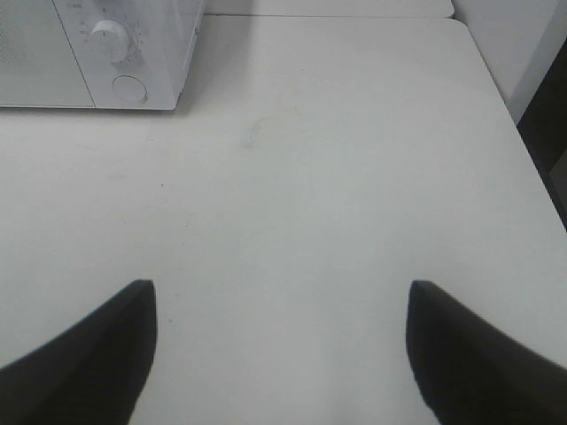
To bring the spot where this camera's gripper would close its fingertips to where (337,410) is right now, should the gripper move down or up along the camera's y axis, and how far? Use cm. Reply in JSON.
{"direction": "down", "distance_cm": 12.3}

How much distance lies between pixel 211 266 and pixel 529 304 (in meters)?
0.274

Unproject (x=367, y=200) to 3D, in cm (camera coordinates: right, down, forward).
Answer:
(8.5, 0.5, 44.9)

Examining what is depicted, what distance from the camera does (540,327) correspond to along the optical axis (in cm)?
36.3

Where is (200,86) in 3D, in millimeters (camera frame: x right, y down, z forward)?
(-107, -140, 570)

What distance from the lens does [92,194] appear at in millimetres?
453

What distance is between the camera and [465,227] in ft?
1.404

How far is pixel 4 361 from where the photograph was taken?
0.343m

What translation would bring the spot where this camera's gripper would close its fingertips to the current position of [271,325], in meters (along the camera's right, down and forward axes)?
(-0.010, 0.075, 0.242)

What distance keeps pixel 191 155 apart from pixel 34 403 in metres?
0.438

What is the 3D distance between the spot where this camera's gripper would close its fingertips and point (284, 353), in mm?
245

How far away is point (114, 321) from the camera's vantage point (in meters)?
0.091

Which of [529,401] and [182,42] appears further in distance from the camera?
[182,42]

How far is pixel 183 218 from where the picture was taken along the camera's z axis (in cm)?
43.4

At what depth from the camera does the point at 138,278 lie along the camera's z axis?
15.39 inches

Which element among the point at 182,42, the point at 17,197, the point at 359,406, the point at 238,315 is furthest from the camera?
the point at 182,42

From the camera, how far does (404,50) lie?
63.0 cm

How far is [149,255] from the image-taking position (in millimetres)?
406

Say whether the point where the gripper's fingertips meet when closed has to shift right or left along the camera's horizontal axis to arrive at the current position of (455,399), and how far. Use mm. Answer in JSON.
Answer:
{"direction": "right", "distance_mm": 36}

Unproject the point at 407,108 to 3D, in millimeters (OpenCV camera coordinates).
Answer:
(153, -107, 547)

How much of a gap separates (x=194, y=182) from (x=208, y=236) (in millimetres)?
72

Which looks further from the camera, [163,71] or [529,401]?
[163,71]

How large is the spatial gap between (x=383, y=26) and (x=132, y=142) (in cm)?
41.3

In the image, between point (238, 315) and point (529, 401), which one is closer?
point (529, 401)

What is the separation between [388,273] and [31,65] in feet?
1.383

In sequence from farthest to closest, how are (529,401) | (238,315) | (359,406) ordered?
(238,315)
(359,406)
(529,401)

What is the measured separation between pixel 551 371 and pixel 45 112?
1.894 ft
